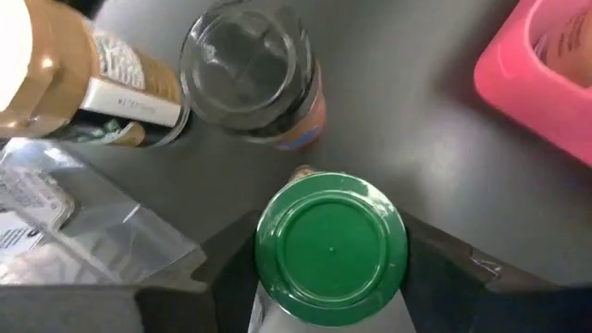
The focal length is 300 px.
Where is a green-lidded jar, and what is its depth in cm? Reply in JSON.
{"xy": [331, 243], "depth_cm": 8.4}
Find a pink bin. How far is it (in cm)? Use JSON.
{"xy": [521, 87], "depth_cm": 13.9}
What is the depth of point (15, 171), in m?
0.192
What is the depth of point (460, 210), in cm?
18.6
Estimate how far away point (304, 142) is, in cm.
17.5
